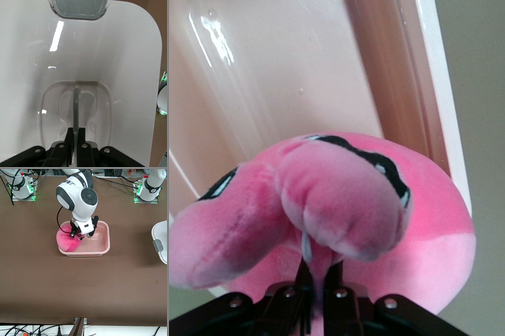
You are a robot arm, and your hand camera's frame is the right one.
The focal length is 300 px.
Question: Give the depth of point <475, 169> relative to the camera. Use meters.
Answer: 0.376 m

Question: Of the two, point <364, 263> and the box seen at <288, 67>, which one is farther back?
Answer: the box seen at <288, 67>

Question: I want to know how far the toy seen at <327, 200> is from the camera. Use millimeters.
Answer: 106 mm

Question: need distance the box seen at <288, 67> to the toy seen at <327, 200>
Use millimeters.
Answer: 253 mm

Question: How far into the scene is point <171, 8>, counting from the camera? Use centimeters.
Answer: 29.3 cm

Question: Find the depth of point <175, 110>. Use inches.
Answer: 10.7 in

